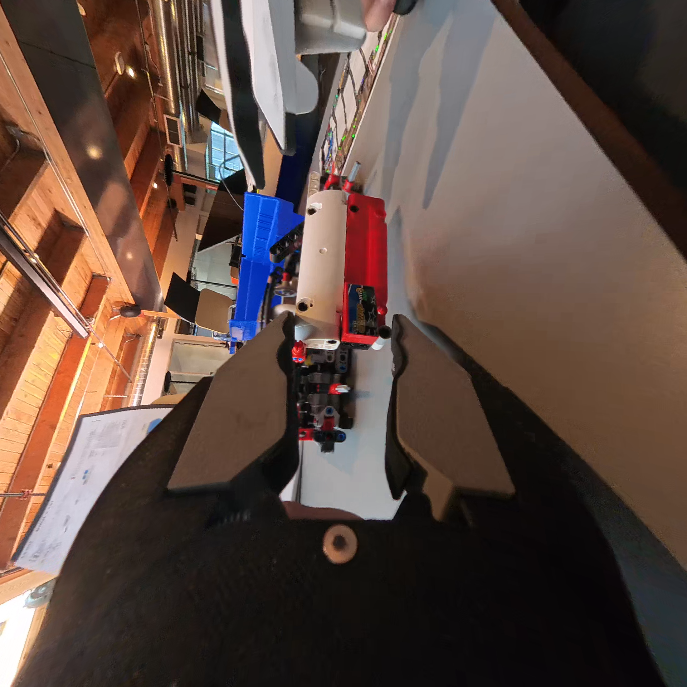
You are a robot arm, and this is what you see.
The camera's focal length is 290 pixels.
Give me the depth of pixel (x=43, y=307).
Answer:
I'd estimate 397.7 centimeters.
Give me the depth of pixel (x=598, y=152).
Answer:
Estimated at 7.8 centimeters.
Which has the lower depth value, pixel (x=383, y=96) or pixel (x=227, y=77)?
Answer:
Pixel (x=227, y=77) is nearer the lens.
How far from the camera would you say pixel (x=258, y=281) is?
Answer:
About 71.9 centimeters.
